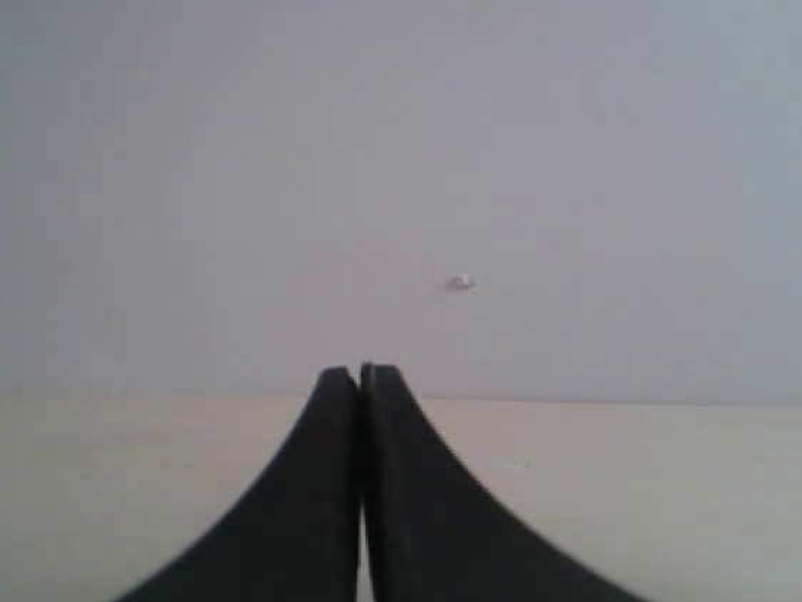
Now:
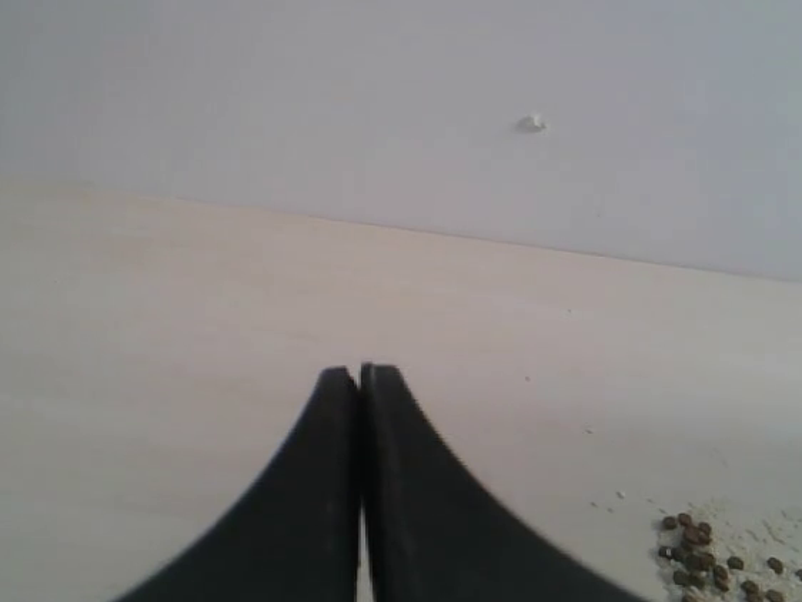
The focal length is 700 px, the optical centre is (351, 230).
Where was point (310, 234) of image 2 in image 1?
[258, 419]
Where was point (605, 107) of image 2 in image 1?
[527, 263]
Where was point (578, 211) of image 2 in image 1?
[520, 363]
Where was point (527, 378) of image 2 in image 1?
hidden
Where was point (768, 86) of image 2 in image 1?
[670, 229]
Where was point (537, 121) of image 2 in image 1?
[466, 280]
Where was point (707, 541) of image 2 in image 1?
out of view
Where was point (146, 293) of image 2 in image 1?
[87, 512]
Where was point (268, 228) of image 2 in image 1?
[216, 418]
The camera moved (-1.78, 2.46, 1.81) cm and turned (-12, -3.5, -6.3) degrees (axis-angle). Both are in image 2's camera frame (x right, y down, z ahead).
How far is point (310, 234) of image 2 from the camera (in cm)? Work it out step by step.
Match in image 1: (258, 419)
Lens distortion: small
Without the rotation = (258, 419) rotated by (12, 3.5, 6.3) degrees = (292, 259)
Disparity in y = 259 - 234 = 25 px
Pixels from centre = 259 - 230 = 29 px
Depth = (focal length × move down - pixels from centre × move ahead) / disparity = (700 × 2.46 - 29 × 1.81) / 25 = (1722 - 52.49) / 25 = 1669.51 / 25 = 66.8 cm
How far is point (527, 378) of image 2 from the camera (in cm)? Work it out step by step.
Match in image 1: hidden, so can't triangulate
Depth ≈ 51.0 cm
